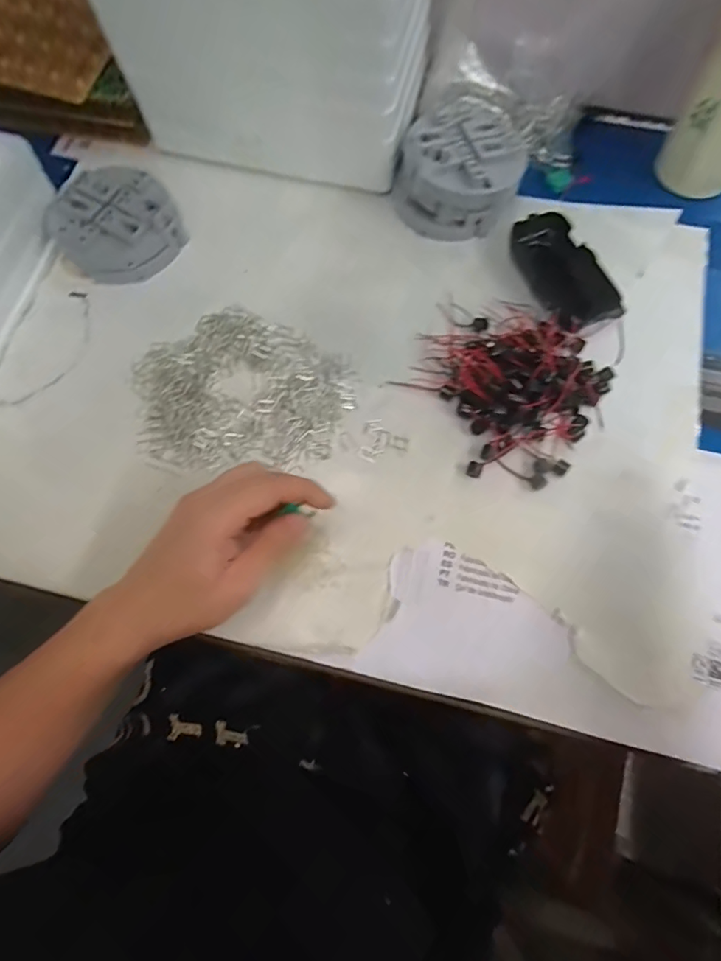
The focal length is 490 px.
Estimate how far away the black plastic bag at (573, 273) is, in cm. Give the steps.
Edge pixels: (528, 215), (601, 328)
Actual span: about 11.4 cm
Span in pixels = sqrt((601 - 528)^2 + (328 - 215)^2) = 135 px
Depth = focal length * actual span / span in pixels = 490 * 11.4 / 135 = 41.4 cm
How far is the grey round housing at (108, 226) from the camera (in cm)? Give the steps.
Edge pixels: (44, 226), (185, 226)
Actual span: about 12.4 cm
Span in pixels = 185 - 44 = 141 px
Depth = focal length * actual span / span in pixels = 490 * 12.4 / 141 = 43.1 cm
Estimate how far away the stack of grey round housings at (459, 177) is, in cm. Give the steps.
Edge pixels: (458, 98), (458, 241)
Actual span: about 12.6 cm
Span in pixels = 241 - 98 = 143 px
Depth = focal length * actual span / span in pixels = 490 * 12.6 / 143 = 43.2 cm
